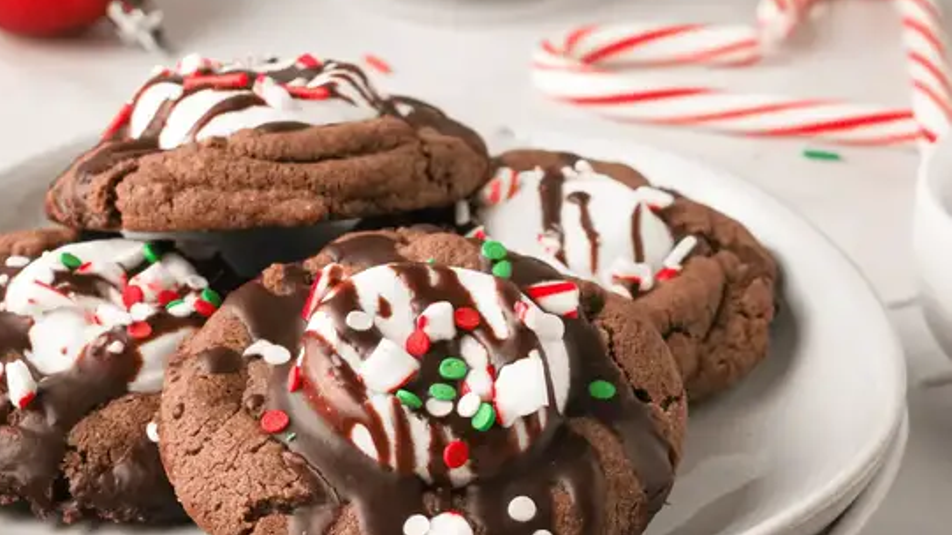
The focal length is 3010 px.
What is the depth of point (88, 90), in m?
0.724
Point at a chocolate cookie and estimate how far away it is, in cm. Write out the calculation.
Position in the image: (424, 426)
Edges: (161, 416), (681, 440)
Size in the image = √((681 - 161)² + (440 - 416)²) = 521 px
True size ≈ 8.9 cm
Distance = focal length · true size / size in the image = 3010 · 8.9 / 521 = 51.4 cm
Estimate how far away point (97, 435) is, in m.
0.533
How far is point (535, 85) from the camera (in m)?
0.720
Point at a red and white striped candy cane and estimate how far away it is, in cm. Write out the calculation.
Position in the image: (752, 44)
Edges: (534, 80), (945, 48)
Size in the image = √((945 - 534)² + (80 - 48)²) = 412 px
True size ≈ 9.8 cm
Distance = focal length · true size / size in the image = 3010 · 9.8 / 412 = 71.6 cm
